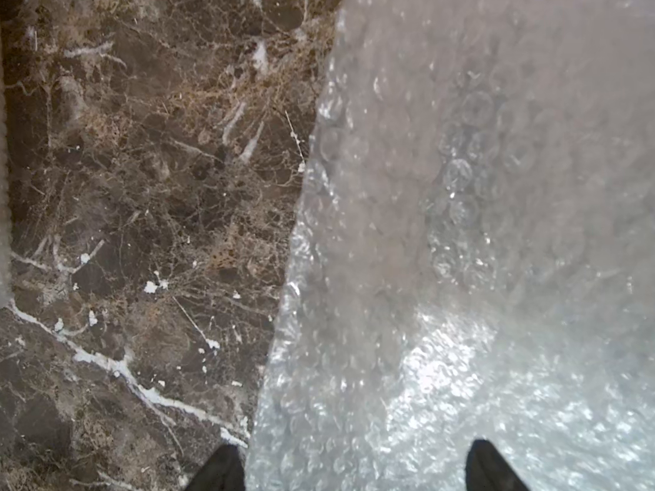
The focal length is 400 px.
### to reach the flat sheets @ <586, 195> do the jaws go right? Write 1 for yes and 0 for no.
1

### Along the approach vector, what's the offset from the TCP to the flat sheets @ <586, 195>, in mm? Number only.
77

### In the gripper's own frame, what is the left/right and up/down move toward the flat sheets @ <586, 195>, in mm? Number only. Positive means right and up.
86, 35

